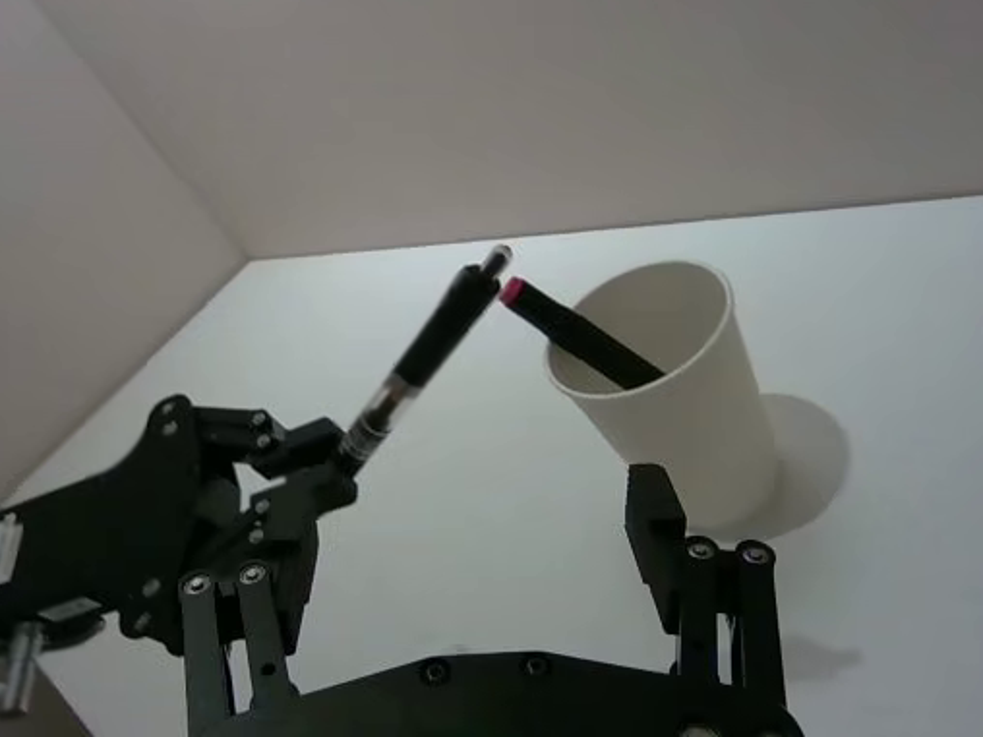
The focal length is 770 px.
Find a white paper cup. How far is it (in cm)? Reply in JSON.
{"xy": [695, 422], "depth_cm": 32.0}
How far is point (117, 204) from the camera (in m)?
0.913
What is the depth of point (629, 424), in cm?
32.1
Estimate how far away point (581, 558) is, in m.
0.403
